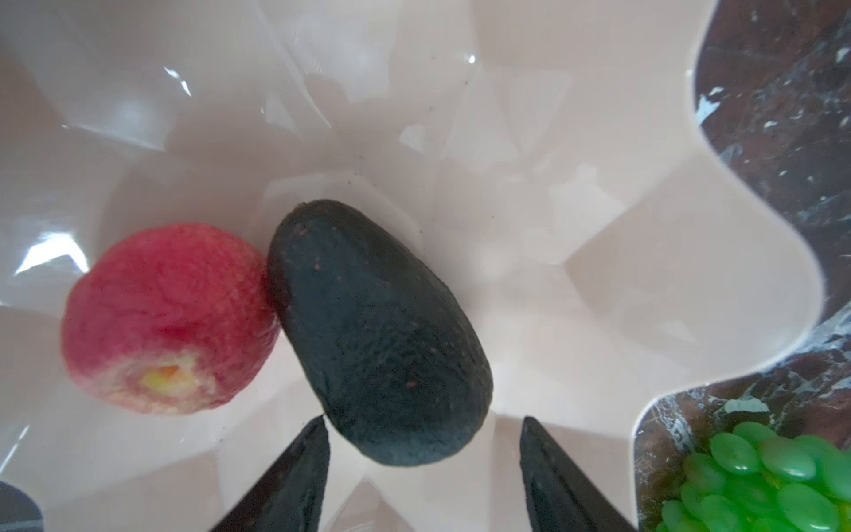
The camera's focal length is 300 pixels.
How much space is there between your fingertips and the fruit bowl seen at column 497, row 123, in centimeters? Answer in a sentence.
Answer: The distance from the fingertips to the fruit bowl seen at column 497, row 123 is 9.5 centimeters.
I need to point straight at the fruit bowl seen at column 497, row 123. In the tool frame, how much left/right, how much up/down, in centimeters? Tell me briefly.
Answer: Shift 2.5 centimeters right and 8.3 centimeters up.
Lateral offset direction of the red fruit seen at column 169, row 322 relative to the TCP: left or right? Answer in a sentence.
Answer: To bring the tool in line with the red fruit seen at column 169, row 322, nudge it left.
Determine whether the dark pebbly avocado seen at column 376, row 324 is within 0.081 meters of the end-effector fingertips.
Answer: Yes
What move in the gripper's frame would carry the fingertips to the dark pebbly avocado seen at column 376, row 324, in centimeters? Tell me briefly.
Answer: Go 1.2 centimeters left, 3.7 centimeters up and 0.6 centimeters forward.
